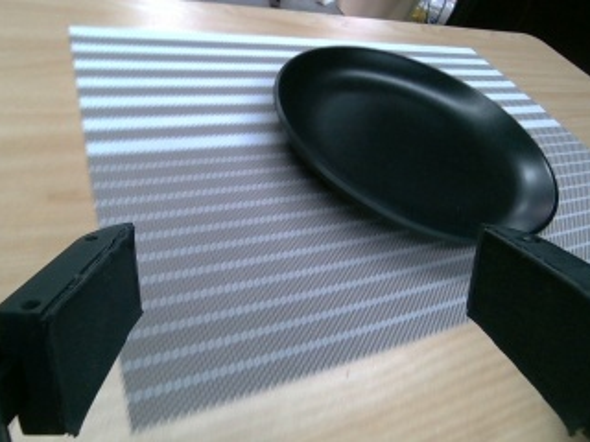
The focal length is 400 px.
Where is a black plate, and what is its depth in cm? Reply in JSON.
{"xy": [417, 139], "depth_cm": 31.8}
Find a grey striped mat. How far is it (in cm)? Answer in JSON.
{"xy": [192, 201], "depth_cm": 23.0}
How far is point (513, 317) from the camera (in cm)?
8.2
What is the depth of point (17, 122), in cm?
23.6
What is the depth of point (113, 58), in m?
0.30
